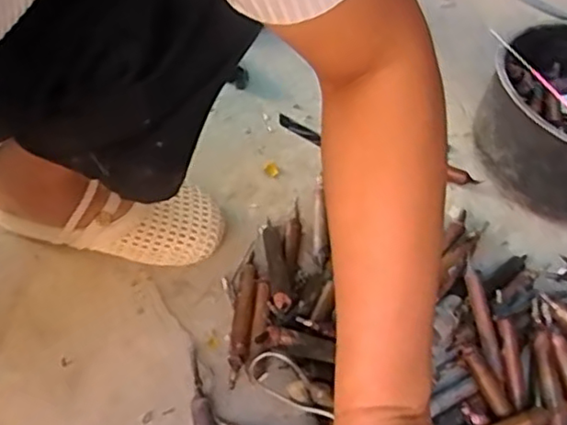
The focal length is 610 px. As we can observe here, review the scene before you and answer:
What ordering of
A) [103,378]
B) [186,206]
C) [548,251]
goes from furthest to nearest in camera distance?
[548,251] > [186,206] > [103,378]

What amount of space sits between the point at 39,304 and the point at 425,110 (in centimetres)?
42.6

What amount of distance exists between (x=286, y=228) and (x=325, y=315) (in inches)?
4.15

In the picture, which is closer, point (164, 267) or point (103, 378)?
point (103, 378)

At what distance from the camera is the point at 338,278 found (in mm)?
371

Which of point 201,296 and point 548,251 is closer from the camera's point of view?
point 201,296

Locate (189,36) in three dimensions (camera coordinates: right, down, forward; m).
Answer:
(-0.048, -0.091, 0.301)

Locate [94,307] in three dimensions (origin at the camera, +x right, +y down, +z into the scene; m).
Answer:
(-0.185, 0.089, 0.602)

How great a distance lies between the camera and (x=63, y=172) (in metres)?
0.563

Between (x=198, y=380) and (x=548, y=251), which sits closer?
(x=198, y=380)

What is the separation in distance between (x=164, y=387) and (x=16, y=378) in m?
0.130

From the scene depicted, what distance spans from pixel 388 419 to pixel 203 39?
8.93 inches

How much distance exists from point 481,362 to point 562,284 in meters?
0.157

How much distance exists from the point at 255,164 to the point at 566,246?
36.7 cm

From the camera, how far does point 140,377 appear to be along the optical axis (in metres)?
0.576

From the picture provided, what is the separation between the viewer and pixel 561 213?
0.707m

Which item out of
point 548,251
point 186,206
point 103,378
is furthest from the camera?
point 548,251

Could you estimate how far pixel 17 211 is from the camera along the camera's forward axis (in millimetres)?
590

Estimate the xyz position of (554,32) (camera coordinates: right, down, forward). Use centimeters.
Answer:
(35.1, -23.6, 78.1)

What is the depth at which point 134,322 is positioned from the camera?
1.981 ft

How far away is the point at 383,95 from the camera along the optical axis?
0.335m

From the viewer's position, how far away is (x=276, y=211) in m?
0.698

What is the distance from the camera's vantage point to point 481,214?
2.372 ft
